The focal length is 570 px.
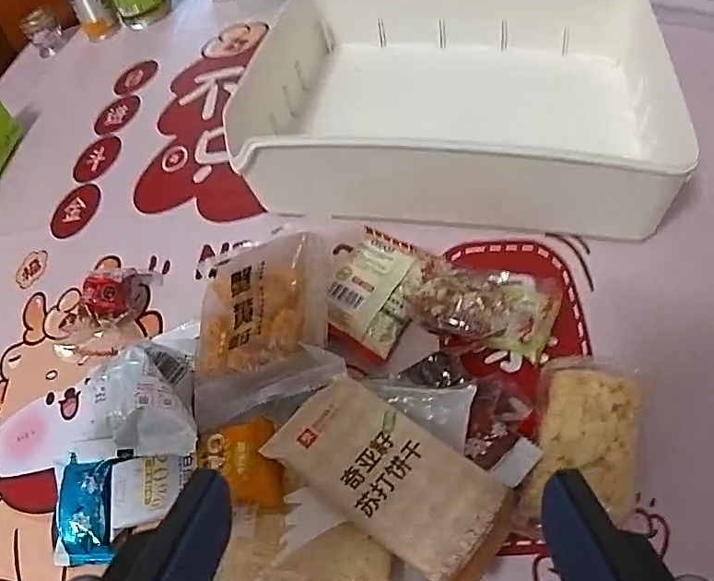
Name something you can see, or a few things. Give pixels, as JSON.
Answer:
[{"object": "clear crinkled plastic snack packets", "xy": [385, 432]}]

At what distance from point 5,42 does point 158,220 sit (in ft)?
5.241

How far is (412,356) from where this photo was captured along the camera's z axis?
1.126 ft

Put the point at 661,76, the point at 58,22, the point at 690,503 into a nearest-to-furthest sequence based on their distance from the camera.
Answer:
the point at 690,503 → the point at 661,76 → the point at 58,22

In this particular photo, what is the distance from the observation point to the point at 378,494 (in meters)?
0.256

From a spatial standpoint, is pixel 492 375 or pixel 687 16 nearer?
pixel 492 375

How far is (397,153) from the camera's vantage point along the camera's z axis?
33.1cm

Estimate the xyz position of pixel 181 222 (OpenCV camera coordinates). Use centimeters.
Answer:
(-14.1, -5.5, 43.6)

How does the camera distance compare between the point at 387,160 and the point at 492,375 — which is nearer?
the point at 492,375

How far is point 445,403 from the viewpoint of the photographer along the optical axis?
0.960 ft

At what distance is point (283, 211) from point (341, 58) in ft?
0.665

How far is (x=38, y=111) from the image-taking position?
59.1 cm

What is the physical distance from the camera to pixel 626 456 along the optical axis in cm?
26.4

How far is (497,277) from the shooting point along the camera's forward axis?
0.356 meters

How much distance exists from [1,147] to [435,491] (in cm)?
57.8

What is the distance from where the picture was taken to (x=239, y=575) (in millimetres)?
263

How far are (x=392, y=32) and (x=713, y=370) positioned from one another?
0.410m

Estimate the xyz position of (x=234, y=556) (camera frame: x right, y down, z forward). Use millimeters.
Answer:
(-67, 140, 271)
